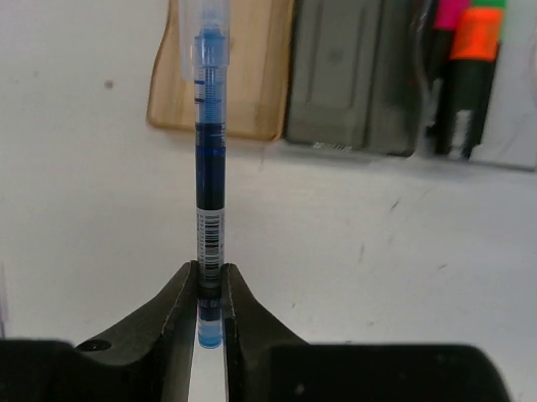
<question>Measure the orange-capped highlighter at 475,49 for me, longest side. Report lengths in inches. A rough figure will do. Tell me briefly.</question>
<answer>It's 4 inches long.</answer>
